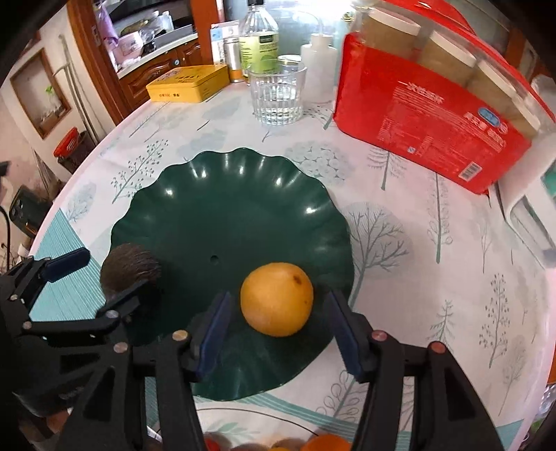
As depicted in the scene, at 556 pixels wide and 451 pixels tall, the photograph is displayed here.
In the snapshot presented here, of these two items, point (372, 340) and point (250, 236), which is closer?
point (372, 340)

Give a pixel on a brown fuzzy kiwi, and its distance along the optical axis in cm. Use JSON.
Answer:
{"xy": [130, 267], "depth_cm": 12.9}

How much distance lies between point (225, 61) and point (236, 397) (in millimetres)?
543

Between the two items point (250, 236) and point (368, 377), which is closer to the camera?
point (368, 377)

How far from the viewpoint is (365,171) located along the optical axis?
0.779 ft

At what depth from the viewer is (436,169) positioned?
23.3 centimetres

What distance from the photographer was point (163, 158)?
0.258m

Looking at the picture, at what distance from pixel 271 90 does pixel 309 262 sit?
0.757 feet

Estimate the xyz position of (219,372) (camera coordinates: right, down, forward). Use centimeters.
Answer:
(-4.6, 10.4, 13.6)

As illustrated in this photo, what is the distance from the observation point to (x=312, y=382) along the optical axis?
145 millimetres

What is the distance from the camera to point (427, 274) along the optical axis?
0.180 meters

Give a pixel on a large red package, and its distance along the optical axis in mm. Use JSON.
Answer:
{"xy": [427, 121], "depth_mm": 176}

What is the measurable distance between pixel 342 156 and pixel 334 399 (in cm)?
26.7

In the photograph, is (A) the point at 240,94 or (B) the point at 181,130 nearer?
(B) the point at 181,130

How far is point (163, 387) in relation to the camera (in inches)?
1.82

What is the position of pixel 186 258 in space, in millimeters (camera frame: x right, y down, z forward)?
(-87, 19, 186)

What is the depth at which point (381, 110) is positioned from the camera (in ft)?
0.649

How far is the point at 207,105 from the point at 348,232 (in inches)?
13.24

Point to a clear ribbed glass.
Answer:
(278, 94)

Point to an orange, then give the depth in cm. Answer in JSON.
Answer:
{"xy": [276, 300], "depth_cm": 12.8}

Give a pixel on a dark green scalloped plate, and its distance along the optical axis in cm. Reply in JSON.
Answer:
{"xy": [226, 194], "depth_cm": 21.4}

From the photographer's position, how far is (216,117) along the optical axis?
11.65 inches
